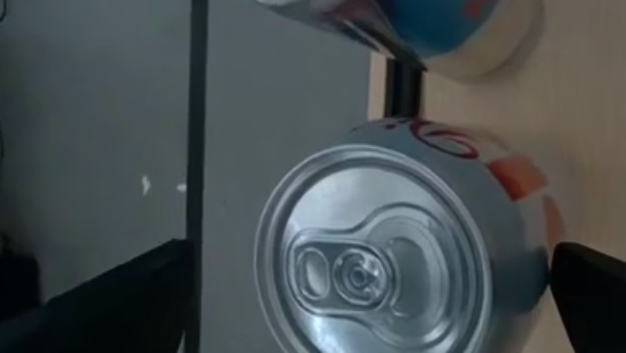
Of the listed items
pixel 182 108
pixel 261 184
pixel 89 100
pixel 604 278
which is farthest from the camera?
pixel 89 100

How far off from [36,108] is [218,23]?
0.975 metres

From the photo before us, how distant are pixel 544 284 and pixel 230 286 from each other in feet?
4.954

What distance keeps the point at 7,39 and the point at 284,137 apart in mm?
1448

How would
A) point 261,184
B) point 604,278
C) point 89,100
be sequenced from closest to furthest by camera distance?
1. point 604,278
2. point 261,184
3. point 89,100

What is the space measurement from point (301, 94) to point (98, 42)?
0.883 metres

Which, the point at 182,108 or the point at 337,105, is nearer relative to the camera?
the point at 337,105

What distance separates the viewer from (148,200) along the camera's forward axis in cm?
172.9

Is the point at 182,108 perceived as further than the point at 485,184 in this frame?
Yes

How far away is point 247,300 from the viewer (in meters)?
1.521

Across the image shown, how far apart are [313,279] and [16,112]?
7.755ft

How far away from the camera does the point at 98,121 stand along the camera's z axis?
185.0cm

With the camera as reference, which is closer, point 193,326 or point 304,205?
point 304,205

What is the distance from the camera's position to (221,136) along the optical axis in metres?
1.540

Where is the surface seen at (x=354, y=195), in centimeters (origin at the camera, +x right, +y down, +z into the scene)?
(0.8, 0.4, 9.7)

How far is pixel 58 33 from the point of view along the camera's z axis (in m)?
1.959

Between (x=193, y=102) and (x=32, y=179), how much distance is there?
0.924m

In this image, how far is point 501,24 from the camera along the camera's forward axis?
15.3 cm

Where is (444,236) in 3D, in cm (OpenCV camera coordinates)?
(2.3, 1.0, 9.0)

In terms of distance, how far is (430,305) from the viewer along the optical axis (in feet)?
0.300

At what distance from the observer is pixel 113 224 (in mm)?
1835

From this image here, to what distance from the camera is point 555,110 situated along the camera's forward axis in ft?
0.613

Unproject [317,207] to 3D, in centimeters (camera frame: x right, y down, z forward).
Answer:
(0.1, 0.6, 10.0)
